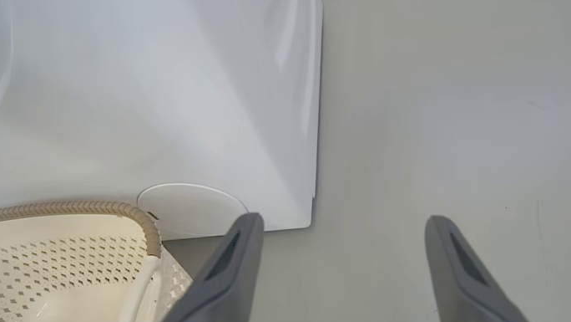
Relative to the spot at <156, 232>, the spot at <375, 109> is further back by 7.3 inches.
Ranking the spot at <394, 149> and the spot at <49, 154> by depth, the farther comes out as the spot at <394, 149>.
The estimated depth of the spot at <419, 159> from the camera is 18.0 inches.
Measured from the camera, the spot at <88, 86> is 11.1 inches away.
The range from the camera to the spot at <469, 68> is 20.5 inches.
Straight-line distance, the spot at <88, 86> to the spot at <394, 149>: 12.9 inches.
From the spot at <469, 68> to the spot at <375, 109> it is 5.6 inches.
